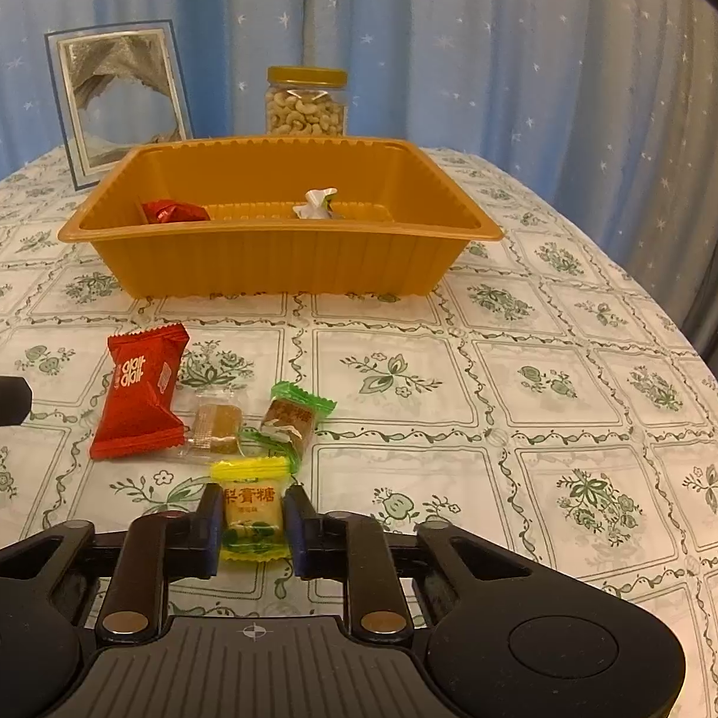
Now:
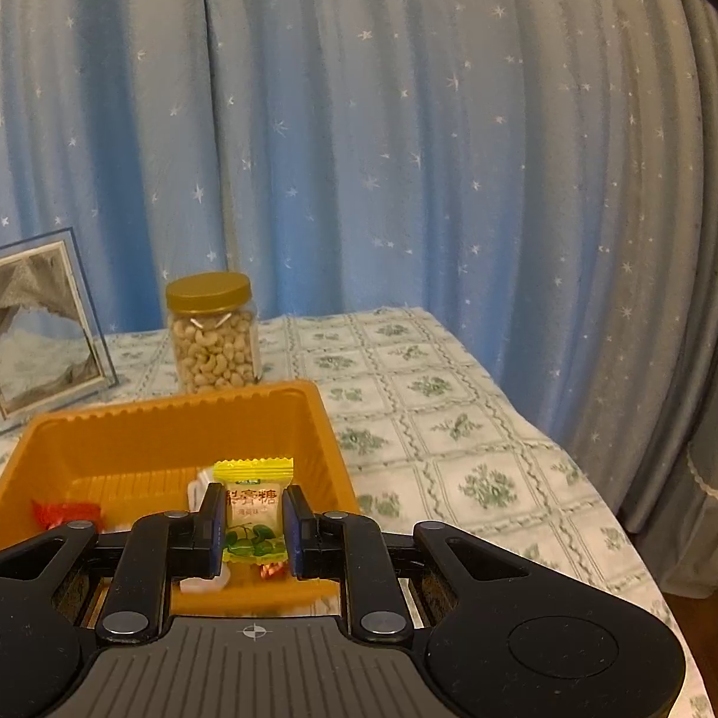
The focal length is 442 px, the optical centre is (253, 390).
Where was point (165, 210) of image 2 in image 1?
[250, 31]
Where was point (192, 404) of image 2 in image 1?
[300, 141]
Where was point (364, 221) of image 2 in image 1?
[434, 72]
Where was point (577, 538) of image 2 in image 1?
[639, 312]
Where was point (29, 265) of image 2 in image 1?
[128, 43]
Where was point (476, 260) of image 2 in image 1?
[530, 132]
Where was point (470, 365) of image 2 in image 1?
[527, 193]
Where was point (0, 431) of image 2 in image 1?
[78, 186]
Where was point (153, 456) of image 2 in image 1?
[255, 188]
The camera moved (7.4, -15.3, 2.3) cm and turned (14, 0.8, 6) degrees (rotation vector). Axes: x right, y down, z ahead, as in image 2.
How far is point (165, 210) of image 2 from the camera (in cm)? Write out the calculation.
Match in image 1: (250, 31)
Lens distortion: too large to triangulate
Depth: about 65.3 cm
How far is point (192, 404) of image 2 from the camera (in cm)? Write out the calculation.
Match in image 1: (300, 141)
Lens distortion: too large to triangulate
Depth: about 38.6 cm
